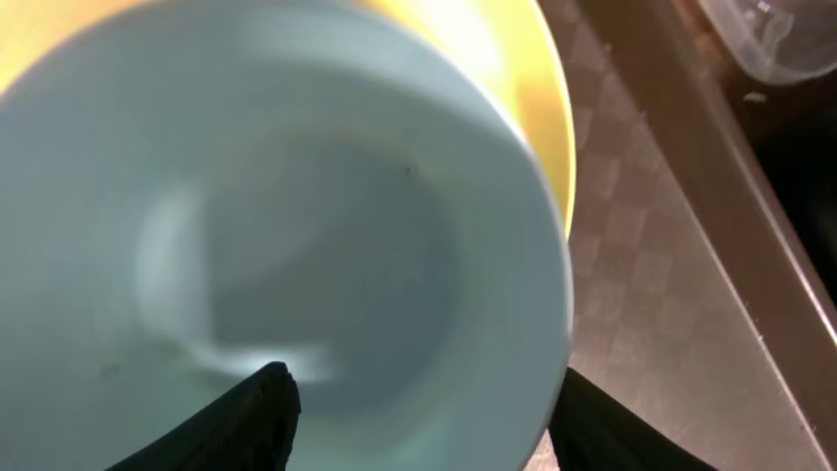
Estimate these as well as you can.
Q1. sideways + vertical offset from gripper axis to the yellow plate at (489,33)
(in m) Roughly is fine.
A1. 0.02 m to the right, 0.07 m up

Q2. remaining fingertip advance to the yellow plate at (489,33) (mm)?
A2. ~55 mm

